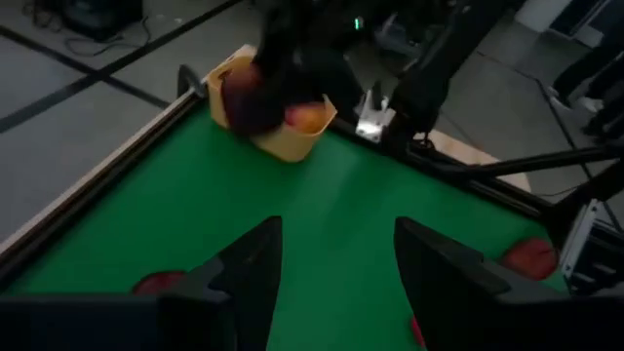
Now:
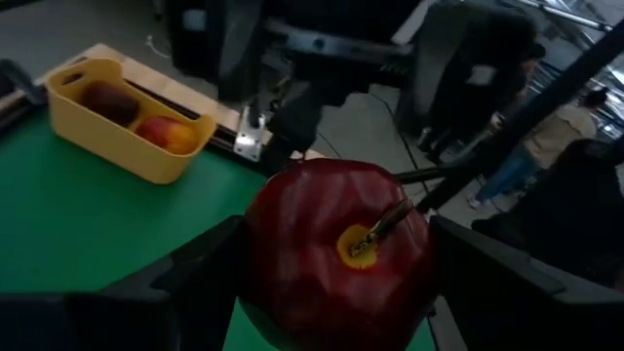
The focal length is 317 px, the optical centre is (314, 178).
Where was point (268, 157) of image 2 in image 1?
[389, 138]
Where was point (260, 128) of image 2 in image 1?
[383, 110]
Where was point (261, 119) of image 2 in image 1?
[384, 101]
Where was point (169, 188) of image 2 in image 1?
[298, 166]
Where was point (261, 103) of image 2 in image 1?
[385, 87]
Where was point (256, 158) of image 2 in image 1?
[378, 139]
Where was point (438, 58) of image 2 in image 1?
moved
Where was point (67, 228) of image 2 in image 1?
[221, 195]
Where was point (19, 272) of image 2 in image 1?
[192, 226]
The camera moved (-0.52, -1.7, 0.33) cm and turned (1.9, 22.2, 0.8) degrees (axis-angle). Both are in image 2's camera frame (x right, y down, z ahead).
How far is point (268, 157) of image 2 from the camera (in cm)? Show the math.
In image 1: (389, 138)
Lens distortion: small
Without the rotation = (389, 138) rotated by (-1.9, -22.2, -0.8) degrees = (264, 149)
Shift in y = 149 - 157 = -8 px, too small to triangulate
Depth: about 62.8 cm
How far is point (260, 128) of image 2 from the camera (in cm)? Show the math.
In image 1: (383, 110)
Lens distortion: small
Without the rotation = (383, 110) rotated by (-1.9, -22.2, -0.8) degrees = (258, 121)
Shift in y = 121 - 128 = -7 px, too small to triangulate
Depth: about 71.4 cm
